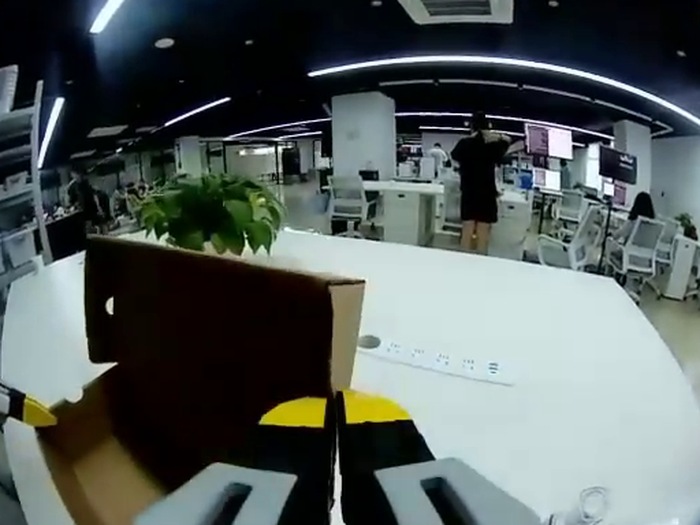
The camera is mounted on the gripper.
[request] What's the length of the vector from pixel (479, 47) to pixel (205, 238)? Answer in meters. No need to be exact.
[reply] About 4.1 meters.
[request] Do you think pixel (479, 47) or pixel (164, 167) is closer to the camera?
[reply] Pixel (479, 47).
[request] farther from camera: pixel (409, 69) than pixel (544, 293)? Return a boolean.
[reply] True
[request] How far back from the lens is pixel (431, 196)? Answer in meters. No need to be exact.
[reply] About 3.1 meters.
[request] I'd like the distance from the camera to pixel (205, 238). Answer in meters. No need to be exact.
[reply] About 0.6 meters.
[request] Please report the distance between the lens and pixel (317, 238). Answer in meters. No need to be exact.
[reply] About 1.1 meters.
